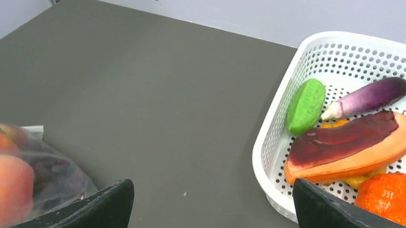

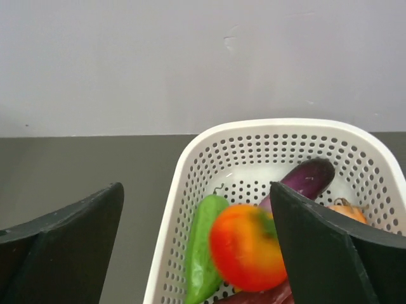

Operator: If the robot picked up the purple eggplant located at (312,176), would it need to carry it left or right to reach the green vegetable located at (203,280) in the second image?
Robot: left
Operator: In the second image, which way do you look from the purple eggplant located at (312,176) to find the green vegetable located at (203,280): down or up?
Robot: down
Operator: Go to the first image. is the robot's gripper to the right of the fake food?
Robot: No
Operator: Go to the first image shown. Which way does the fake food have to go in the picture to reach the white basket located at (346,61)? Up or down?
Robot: up
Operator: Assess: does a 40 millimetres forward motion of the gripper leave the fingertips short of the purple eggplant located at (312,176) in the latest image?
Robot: Yes
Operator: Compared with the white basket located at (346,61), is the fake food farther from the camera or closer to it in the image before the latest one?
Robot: closer
